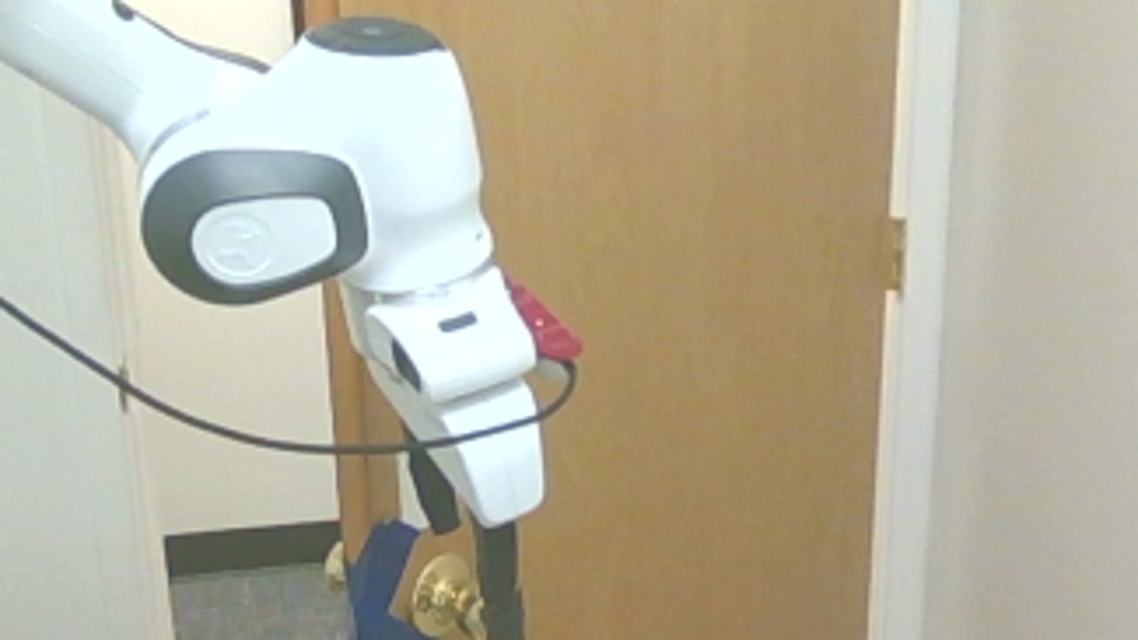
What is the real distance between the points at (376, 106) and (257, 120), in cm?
5.8
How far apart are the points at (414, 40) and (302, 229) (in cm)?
10.9
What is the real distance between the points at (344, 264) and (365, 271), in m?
0.031
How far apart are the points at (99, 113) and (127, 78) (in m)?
0.026
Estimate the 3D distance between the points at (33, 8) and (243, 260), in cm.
17.4
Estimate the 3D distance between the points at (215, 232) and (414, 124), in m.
0.110
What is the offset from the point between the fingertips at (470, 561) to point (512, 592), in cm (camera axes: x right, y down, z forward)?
2.9, 1.3, -3.8
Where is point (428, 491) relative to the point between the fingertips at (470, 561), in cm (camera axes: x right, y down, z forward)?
-2.8, -4.3, 1.0
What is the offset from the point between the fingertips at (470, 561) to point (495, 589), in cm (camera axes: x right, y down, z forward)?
1.9, 1.0, -4.8
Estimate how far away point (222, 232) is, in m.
0.662
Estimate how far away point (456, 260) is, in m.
0.723
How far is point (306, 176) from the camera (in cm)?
66.3
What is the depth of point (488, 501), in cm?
72.7
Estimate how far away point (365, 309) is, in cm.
73.6
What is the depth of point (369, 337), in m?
0.746
